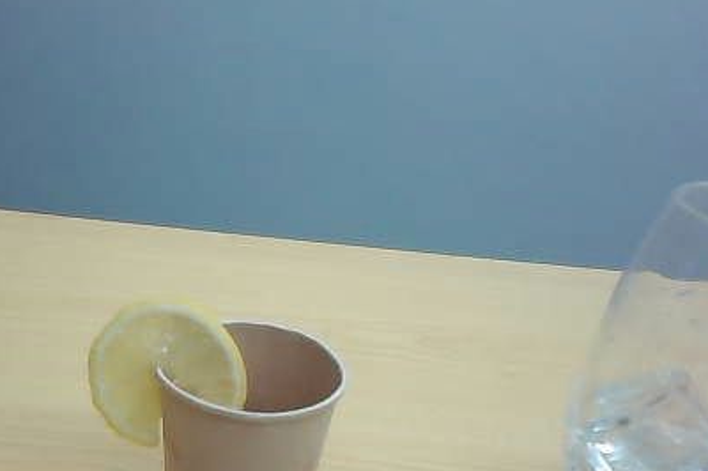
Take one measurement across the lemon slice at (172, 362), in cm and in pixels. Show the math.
Real size ≈ 5.7 cm
Opposite edges: (92, 398), (231, 336)
Apparent size = √((231 - 92)² + (398 - 336)²) = 152 px
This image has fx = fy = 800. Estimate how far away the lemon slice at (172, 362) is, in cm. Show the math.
Depth = focal length · real size / apparent size = 800 · 5.7 / 152 = 30.0 cm
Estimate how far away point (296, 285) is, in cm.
63.5
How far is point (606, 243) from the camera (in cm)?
76.2
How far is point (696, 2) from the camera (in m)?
0.677
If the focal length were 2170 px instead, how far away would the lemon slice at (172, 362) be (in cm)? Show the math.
Depth = focal length · real size / apparent size = 2170 · 5.7 / 152 = 81.4 cm
